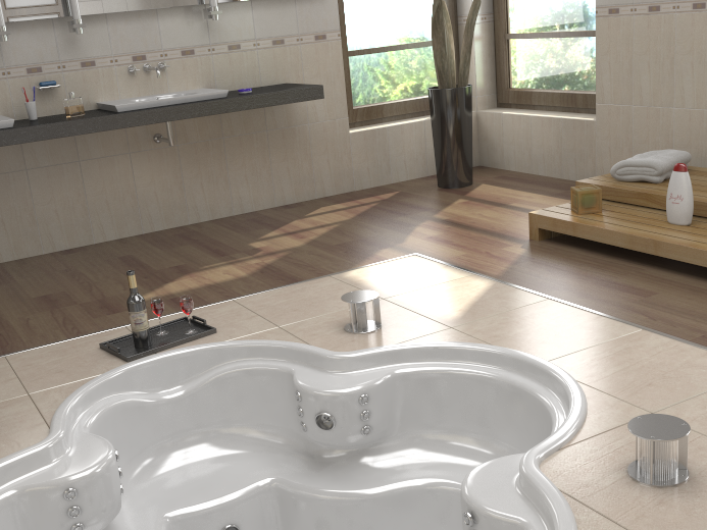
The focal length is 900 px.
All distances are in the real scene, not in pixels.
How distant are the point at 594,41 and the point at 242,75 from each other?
2223 millimetres

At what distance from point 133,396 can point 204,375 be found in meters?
0.30

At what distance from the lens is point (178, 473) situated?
3357 mm

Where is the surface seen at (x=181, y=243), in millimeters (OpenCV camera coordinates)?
(-1002, -126, 5263)

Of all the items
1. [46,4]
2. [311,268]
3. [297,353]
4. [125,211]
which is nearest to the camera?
[297,353]

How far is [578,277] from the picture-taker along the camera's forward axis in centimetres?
394

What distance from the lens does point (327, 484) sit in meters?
3.18

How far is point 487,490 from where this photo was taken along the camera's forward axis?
2386mm

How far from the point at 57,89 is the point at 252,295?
197 cm

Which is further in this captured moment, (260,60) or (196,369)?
(260,60)

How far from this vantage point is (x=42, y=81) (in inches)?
202

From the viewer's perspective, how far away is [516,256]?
435 cm

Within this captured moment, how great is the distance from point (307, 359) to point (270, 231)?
2.08 metres

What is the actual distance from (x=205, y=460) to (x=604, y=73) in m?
3.49

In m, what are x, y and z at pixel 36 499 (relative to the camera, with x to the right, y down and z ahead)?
(-0.94, 0.70, 2.65)

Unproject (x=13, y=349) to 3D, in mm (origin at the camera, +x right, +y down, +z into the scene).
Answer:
(-1402, 348, 3708)

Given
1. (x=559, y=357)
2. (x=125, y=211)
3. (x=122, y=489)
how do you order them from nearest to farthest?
(x=122, y=489) < (x=559, y=357) < (x=125, y=211)

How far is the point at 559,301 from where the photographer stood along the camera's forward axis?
3654mm

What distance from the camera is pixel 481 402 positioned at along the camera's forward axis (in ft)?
10.5

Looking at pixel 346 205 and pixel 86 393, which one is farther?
pixel 346 205

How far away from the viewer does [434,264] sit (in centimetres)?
435

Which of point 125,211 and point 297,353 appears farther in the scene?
point 125,211

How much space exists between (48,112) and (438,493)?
131 inches
